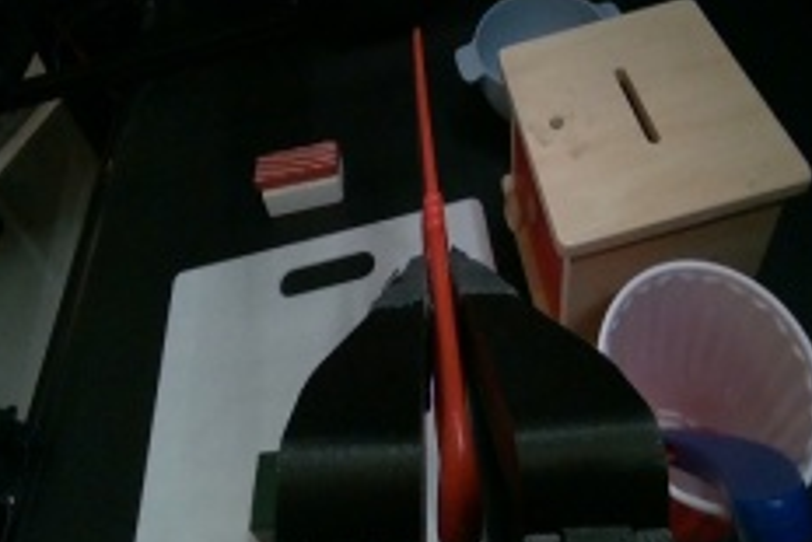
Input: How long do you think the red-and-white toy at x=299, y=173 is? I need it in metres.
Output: 0.074 m.
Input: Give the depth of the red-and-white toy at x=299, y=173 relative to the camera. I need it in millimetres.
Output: 482 mm.
